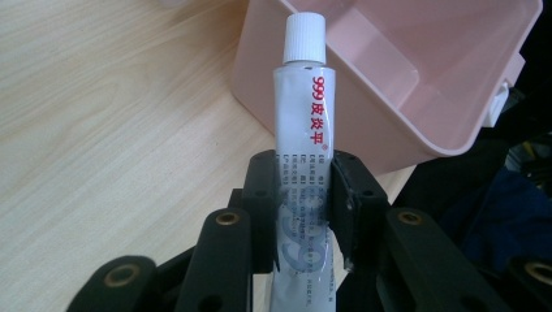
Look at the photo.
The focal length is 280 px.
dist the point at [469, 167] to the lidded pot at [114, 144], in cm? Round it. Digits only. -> not in this picture
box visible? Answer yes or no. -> yes
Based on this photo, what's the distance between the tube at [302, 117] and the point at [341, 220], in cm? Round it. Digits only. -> 4
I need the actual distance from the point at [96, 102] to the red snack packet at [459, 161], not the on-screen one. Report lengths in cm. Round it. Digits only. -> red snack packet not found
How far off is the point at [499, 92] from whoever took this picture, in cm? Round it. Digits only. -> 19
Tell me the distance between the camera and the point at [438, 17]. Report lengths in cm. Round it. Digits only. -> 30
